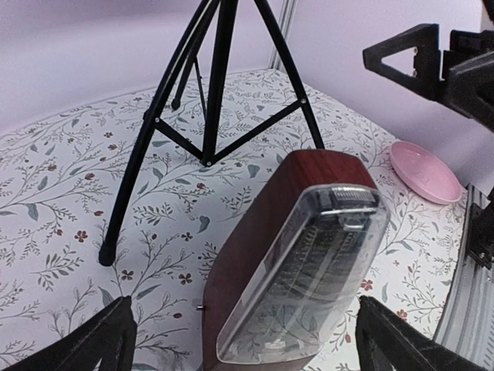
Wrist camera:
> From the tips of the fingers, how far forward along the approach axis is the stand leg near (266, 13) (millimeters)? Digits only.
235
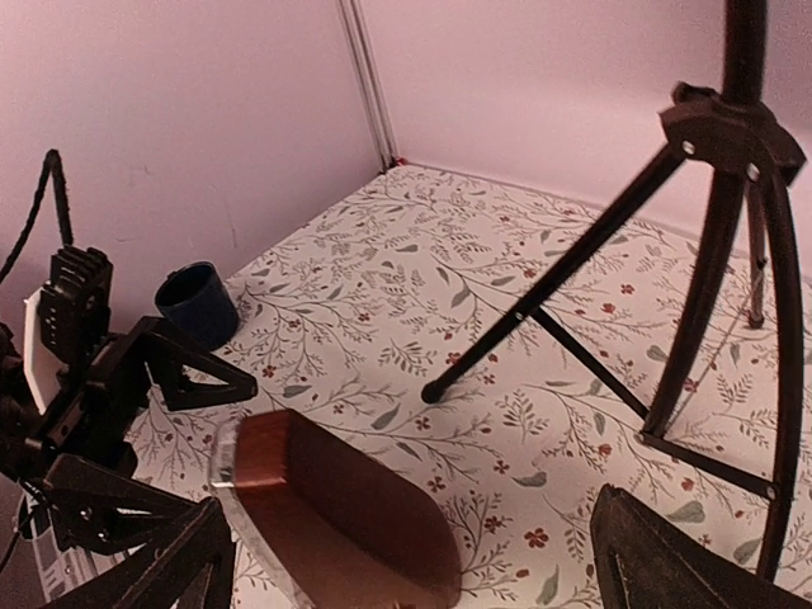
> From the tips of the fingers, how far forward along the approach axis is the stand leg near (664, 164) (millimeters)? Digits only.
115
